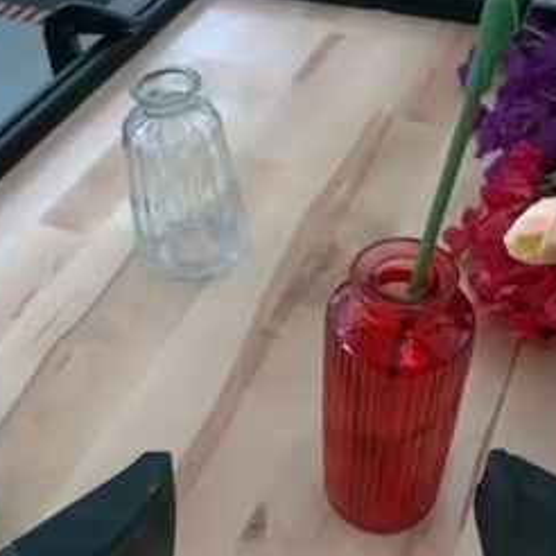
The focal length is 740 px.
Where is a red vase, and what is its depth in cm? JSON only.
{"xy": [398, 340], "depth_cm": 23.6}
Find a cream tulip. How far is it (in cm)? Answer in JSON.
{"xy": [550, 233], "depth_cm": 33.7}
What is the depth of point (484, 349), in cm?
38.0
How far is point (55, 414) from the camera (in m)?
0.374
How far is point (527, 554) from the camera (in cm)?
8.9
